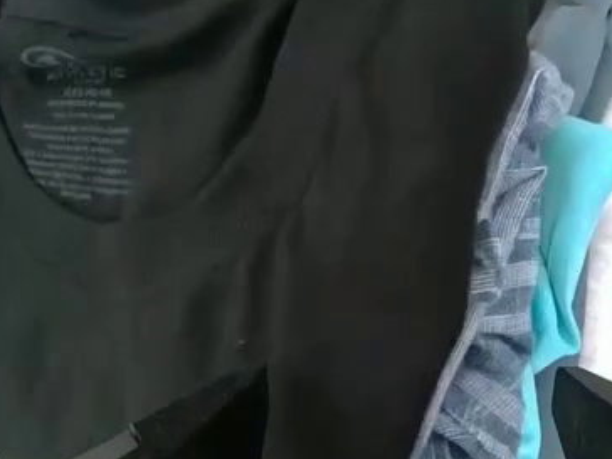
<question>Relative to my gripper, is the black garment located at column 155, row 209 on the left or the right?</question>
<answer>My answer: left.</answer>
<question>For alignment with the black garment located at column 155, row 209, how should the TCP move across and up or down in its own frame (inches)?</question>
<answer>Shift 2.6 inches left and 1.0 inches up.</answer>
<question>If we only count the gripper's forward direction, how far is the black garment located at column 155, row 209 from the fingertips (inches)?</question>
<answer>Looks like 2.0 inches.</answer>
